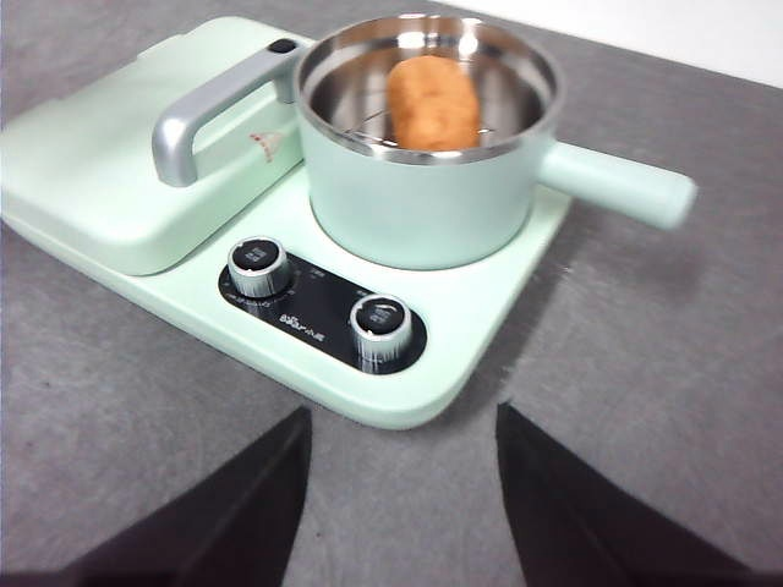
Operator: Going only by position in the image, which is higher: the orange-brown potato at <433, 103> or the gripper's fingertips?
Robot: The orange-brown potato at <433, 103>
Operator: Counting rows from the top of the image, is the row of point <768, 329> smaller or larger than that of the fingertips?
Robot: Smaller
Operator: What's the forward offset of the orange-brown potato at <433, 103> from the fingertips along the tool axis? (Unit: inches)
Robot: 9.1 inches
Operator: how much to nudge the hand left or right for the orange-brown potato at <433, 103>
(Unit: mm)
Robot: Right by 18 millimetres
